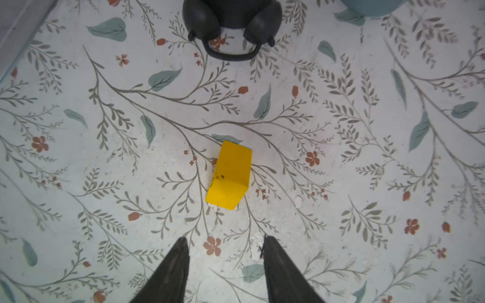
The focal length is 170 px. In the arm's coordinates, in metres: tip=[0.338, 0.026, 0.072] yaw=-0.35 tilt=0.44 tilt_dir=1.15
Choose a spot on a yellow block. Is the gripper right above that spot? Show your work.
Yellow block: at (229, 185)
Spot straight below the gripper: (225, 207)
Offset right in the picture ≈ 0.003 m
Offset up in the picture ≈ 0.023 m
Picture right, in the arm's axes = (cos(yaw), sin(yaw)) = (cos(-0.35), sin(-0.35)) = (0.939, -0.343)
Picture up, in the arm's axes = (-sin(yaw), cos(yaw)) = (0.343, 0.939)
Move = offset right * picture right + offset up * picture up = 0.003 * (0.939, -0.343) + 0.023 * (0.343, 0.939) = (0.011, 0.021) m
New position = tip + move = (0.338, 0.026) + (0.011, 0.021) = (0.349, 0.047) m
Length of the move = sqrt(0.011^2 + 0.021^2) = 0.024 m
Lined up (within 0.02 m)? 0.024 >= 0.02, so no
